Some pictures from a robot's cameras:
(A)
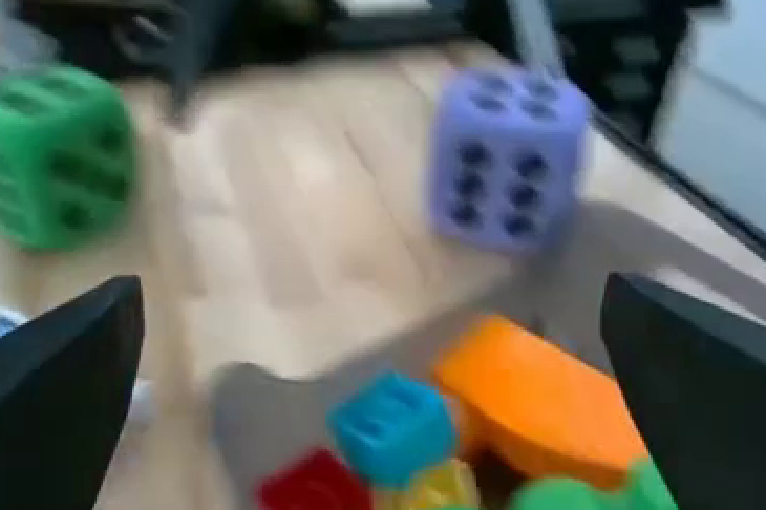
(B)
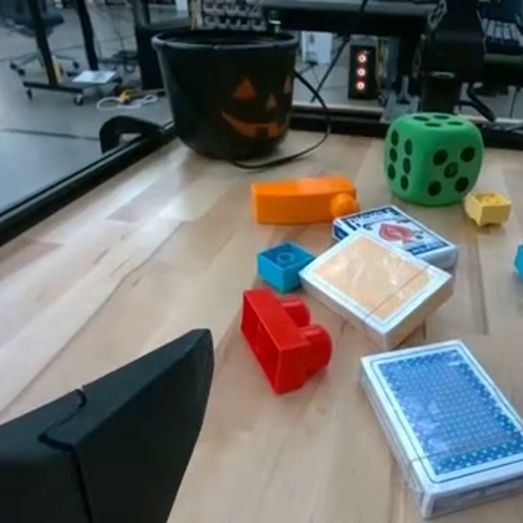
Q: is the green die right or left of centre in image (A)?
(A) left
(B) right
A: A
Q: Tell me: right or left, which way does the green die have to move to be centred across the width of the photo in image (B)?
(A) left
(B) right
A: A
